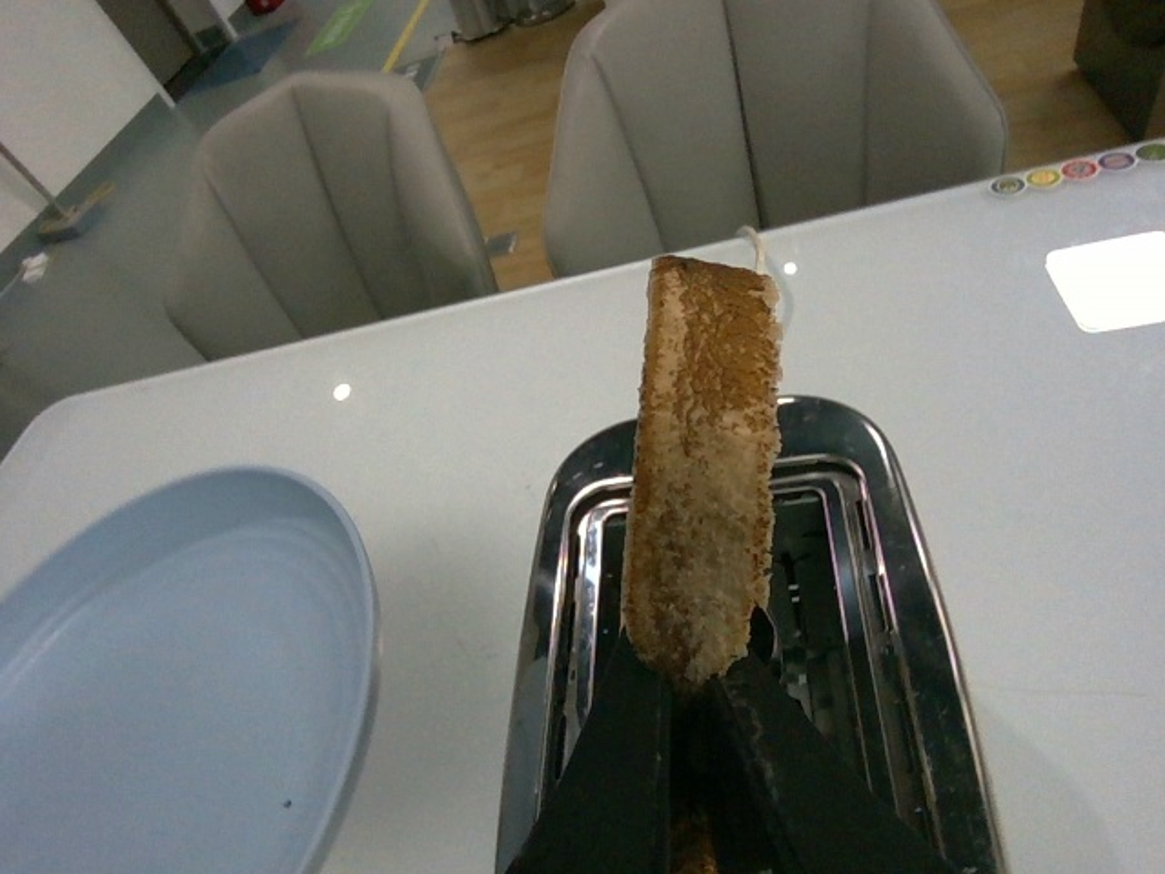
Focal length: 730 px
[request] How wide is the bread at [698, 550], so I know how far to open the claw?
[reply] ~0.017 meters
[request] length the bread at [698, 550] please
[reply] ~0.055 meters
[request] which is deeper the plate at [188, 654] or the bread at [698, 550]
[reply] the plate
[request] What's the distance between the plate at [188, 654] and the bread at [698, 550]?
[reply] ~0.237 meters
